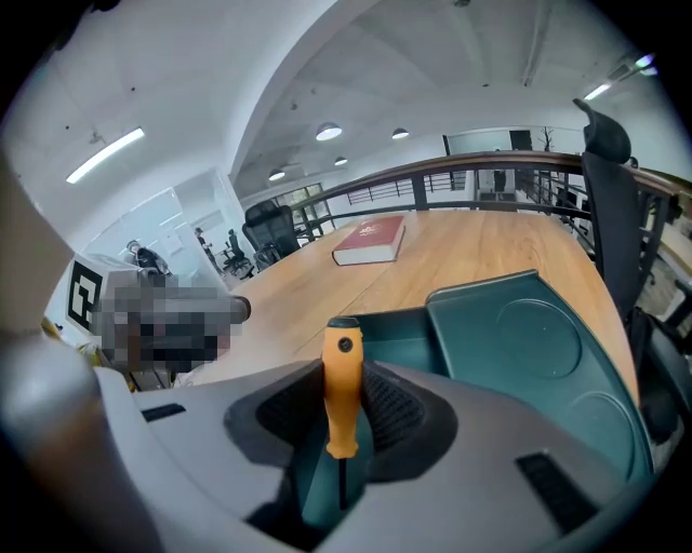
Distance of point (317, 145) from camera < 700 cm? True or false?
true
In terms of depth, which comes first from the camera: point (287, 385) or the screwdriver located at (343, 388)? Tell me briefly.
Point (287, 385) is nearer the lens.
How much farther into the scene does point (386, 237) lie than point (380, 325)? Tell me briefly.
Looks like 21.9 cm.
